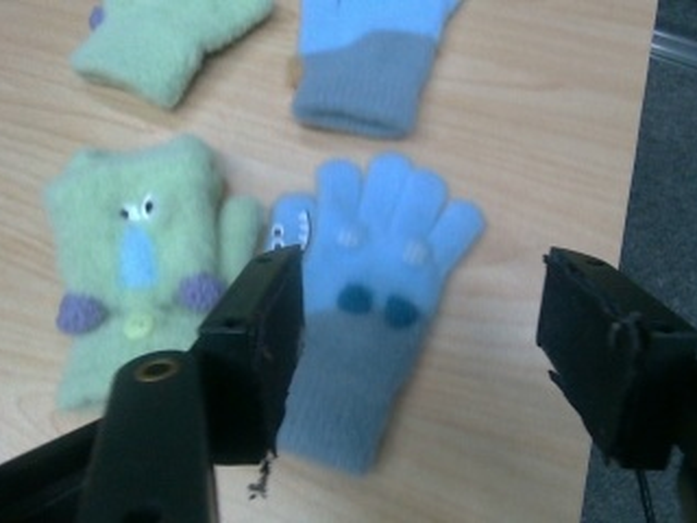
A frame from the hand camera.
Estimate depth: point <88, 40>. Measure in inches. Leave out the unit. 9.5
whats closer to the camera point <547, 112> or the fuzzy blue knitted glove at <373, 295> fuzzy blue knitted glove at <373, 295>
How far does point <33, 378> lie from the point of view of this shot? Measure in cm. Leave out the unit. 19.4
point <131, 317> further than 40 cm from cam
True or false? False.
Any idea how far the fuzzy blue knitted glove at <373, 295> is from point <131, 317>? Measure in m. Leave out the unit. 0.092
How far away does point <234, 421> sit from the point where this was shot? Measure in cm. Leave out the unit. 7.5
